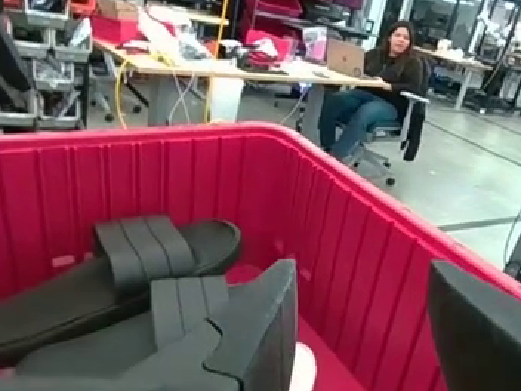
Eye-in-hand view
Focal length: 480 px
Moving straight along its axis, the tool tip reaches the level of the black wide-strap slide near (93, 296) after 29 centimetres.
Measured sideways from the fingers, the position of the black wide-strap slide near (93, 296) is 22 centimetres left.
